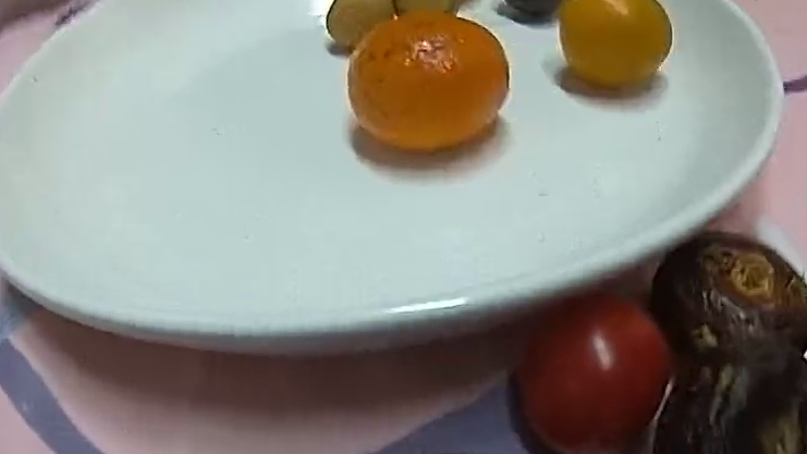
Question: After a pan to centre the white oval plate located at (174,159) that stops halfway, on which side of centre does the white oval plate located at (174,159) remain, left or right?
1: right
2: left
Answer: 2

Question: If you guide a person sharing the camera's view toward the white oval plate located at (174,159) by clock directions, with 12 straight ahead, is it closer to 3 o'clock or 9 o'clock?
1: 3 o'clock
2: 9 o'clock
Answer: 2

